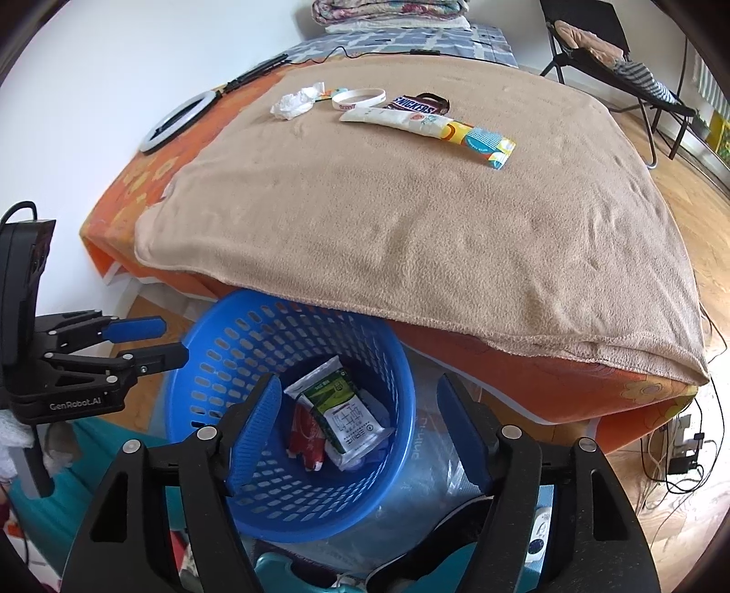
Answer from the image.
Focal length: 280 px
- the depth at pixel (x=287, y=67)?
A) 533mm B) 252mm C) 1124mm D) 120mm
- A) 533mm
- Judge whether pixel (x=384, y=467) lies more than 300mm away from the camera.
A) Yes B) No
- B) No
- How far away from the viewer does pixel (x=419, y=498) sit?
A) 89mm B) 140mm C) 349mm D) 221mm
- C) 349mm
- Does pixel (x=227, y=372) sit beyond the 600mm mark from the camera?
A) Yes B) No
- B) No
